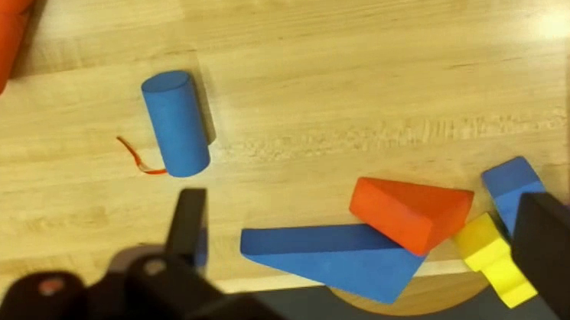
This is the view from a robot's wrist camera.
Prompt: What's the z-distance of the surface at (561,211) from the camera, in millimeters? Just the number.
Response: 145

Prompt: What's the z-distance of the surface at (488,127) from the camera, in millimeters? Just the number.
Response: 466

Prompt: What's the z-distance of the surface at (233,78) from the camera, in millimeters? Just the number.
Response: 444

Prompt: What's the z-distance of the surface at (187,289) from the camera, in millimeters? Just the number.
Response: 106

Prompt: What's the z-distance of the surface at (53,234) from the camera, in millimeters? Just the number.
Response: 531

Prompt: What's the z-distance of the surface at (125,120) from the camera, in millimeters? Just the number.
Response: 464

